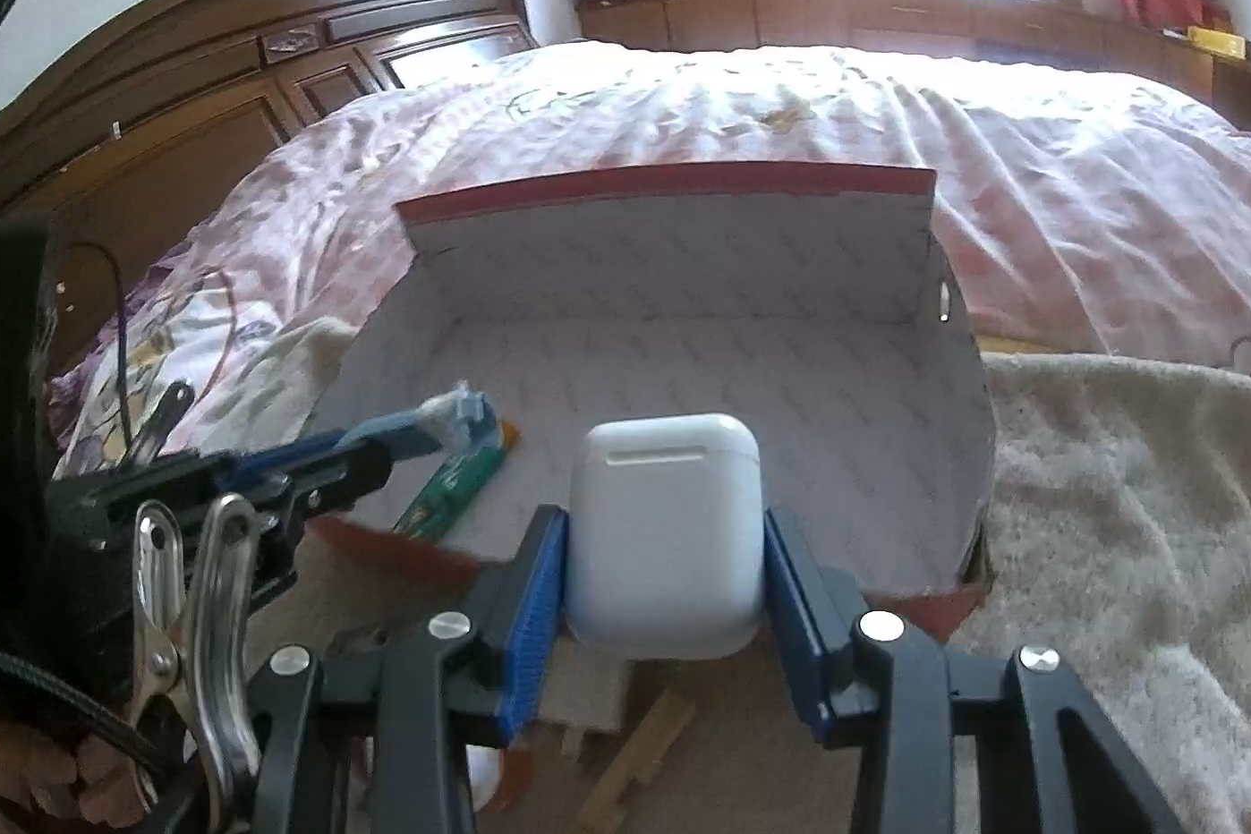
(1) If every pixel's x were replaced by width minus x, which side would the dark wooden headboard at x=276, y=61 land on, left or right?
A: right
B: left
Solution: A
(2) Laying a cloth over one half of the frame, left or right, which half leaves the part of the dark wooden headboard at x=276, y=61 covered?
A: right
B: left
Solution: B
